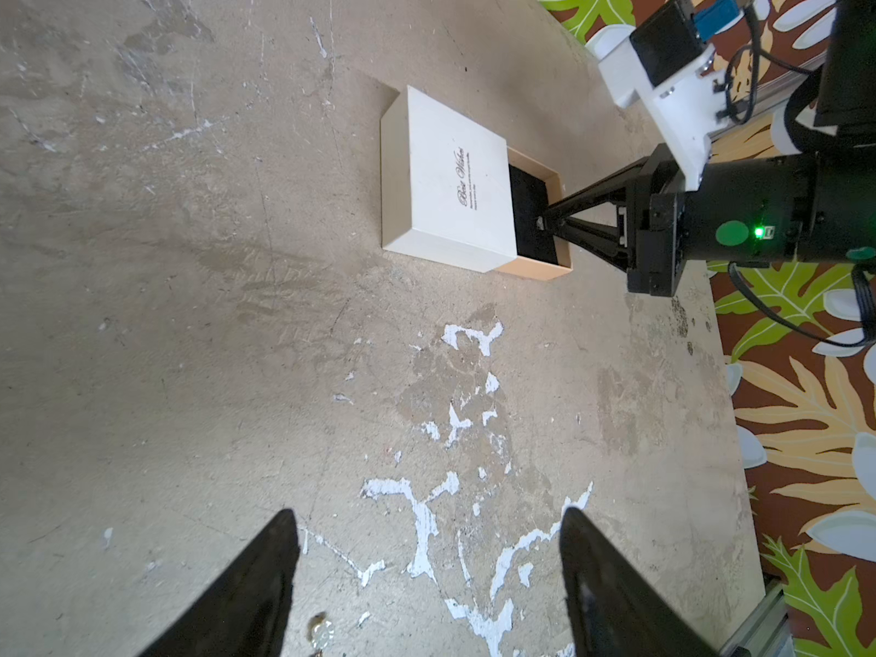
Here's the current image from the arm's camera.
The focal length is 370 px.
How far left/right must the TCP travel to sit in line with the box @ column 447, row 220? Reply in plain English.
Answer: 0.8 centimeters right.
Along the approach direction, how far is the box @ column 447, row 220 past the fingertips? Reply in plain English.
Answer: That'd be 17.0 centimeters.
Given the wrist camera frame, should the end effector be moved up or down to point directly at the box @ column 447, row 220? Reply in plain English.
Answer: Should be up.
